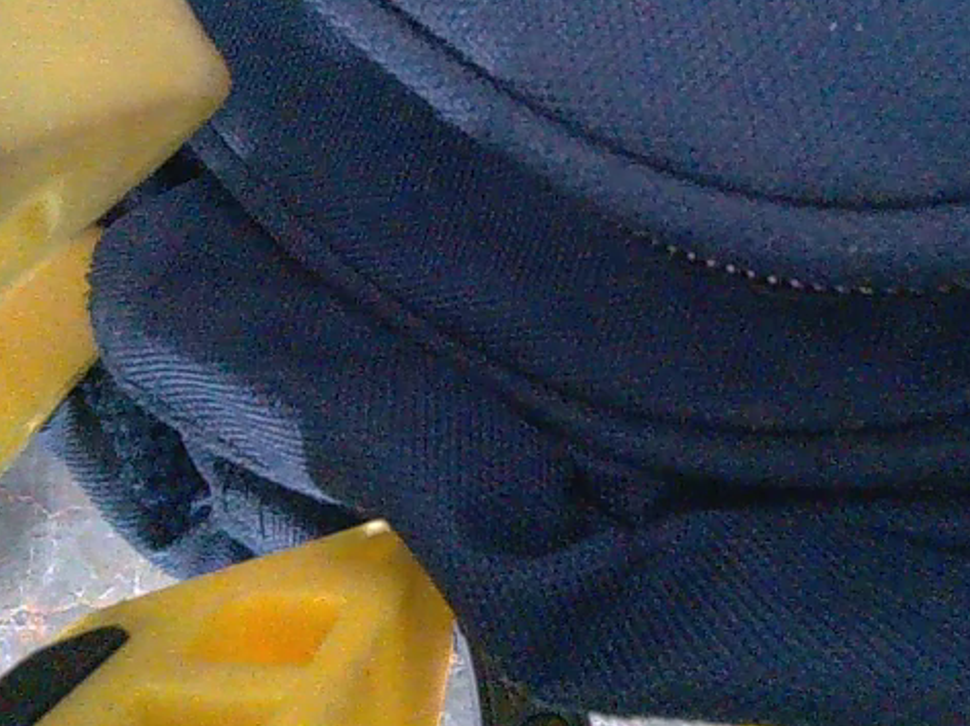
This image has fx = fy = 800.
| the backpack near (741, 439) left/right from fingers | right 0.014 m |
